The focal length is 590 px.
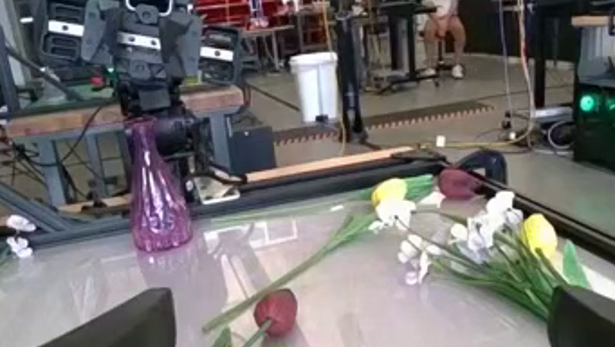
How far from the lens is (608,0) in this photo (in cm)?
394.1

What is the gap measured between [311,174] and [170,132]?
0.789 feet

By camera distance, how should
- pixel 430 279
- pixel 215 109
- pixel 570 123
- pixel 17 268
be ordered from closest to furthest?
1. pixel 430 279
2. pixel 17 268
3. pixel 215 109
4. pixel 570 123

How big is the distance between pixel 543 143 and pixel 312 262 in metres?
4.016

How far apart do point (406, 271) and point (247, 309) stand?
156 millimetres

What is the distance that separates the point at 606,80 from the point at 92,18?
11.991 feet

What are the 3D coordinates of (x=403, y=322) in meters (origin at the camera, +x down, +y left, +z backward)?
(0.119, -0.076, -0.459)

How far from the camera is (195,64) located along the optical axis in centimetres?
56.2

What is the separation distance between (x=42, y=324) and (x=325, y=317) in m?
0.258

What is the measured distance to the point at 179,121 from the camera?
2.267ft

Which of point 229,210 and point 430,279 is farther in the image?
point 229,210

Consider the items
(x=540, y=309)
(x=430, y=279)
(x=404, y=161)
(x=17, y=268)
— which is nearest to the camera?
(x=540, y=309)

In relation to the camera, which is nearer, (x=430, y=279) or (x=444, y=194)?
(x=430, y=279)

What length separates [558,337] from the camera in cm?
10.2

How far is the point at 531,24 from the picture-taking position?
4.288 m

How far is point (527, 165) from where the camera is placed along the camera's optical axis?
379.0cm

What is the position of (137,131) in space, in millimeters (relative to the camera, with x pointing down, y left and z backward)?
(-47, 189, -655)

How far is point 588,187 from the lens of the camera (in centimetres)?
325.1

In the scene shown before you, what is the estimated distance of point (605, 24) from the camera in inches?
144.86

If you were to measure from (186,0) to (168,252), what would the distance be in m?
0.271

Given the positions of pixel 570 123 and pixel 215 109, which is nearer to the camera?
pixel 215 109

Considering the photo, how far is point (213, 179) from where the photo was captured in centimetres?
82.9

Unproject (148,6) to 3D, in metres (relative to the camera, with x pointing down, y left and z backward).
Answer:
(-0.161, 0.154, -0.578)
